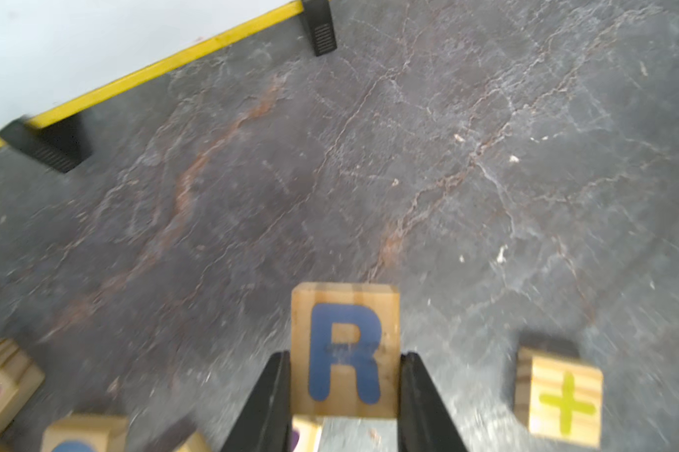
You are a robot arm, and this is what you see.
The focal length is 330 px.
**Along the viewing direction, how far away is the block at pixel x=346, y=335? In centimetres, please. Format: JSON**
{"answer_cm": 8.8}

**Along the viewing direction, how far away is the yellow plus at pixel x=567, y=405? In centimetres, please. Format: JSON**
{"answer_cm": 14.2}

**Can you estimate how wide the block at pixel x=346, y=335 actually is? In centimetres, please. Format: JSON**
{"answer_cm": 2.9}

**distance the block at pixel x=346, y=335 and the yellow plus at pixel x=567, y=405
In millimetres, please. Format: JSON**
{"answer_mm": 121}

